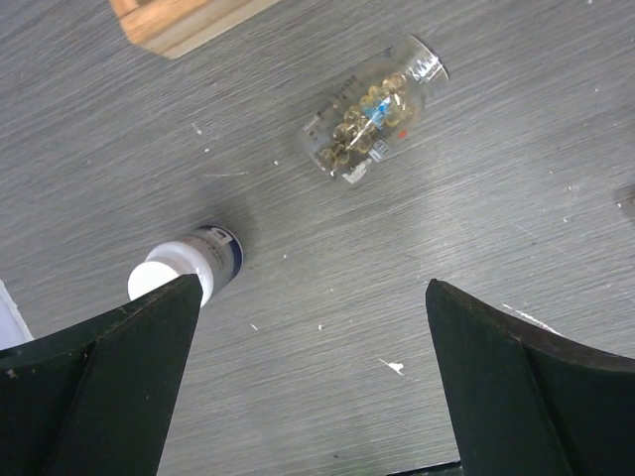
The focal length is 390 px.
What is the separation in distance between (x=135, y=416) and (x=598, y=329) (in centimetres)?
31.4

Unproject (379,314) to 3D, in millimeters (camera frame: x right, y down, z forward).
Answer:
(49, 59, 308)

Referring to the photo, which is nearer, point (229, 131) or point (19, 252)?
point (229, 131)

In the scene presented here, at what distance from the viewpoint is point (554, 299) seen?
283mm

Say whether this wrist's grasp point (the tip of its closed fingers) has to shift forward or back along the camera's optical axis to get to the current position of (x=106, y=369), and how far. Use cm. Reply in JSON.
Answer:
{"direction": "back", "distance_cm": 6.8}

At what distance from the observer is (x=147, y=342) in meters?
0.101

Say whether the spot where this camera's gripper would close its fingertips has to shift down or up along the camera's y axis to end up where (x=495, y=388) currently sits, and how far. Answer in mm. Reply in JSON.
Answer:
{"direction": "down", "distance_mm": 19}

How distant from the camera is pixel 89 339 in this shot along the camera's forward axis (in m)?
0.083

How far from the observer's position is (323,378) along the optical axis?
0.329 m

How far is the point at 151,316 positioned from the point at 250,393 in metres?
0.267

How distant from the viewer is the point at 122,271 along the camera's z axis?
0.336 meters

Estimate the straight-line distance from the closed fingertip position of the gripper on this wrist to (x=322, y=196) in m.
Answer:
0.152

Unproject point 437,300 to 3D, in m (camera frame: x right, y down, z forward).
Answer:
(0.042, 0.021, 0.136)

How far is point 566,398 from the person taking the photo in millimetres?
68

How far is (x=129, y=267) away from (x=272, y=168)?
0.155m

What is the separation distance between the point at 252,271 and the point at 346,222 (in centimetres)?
8.7

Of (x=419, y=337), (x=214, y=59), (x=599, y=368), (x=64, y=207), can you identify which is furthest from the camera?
(x=64, y=207)

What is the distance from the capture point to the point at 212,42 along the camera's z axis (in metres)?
0.280

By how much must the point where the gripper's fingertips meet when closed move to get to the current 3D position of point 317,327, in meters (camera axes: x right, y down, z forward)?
(0.003, 0.055, 0.169)

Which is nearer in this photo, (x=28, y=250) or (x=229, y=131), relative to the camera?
(x=229, y=131)

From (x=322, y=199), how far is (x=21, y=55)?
26.7 centimetres

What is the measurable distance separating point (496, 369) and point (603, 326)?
0.829 ft

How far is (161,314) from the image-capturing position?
111 millimetres

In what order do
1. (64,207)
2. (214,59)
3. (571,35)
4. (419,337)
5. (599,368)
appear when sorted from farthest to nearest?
(64,207) > (419,337) > (214,59) > (571,35) > (599,368)

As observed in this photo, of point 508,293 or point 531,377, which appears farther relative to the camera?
point 508,293

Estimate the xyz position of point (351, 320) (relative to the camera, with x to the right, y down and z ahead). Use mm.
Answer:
(27, 65, 313)

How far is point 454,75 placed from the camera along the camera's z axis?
25.9 cm
